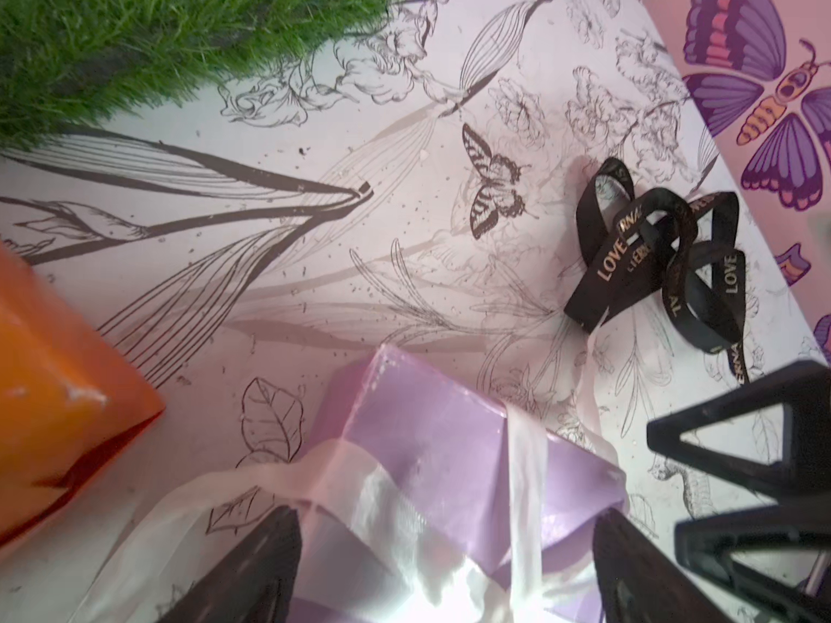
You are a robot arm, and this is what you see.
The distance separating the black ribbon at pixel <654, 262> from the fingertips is 33.2 cm.
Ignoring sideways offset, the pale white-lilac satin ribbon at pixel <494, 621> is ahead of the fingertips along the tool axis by 0.7 cm.
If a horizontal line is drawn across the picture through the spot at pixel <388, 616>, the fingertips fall above it.
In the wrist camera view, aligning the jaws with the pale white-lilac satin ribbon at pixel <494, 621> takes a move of 1.5 cm right and 5.6 cm down.
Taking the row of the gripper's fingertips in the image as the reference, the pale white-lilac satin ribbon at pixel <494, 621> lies below it.
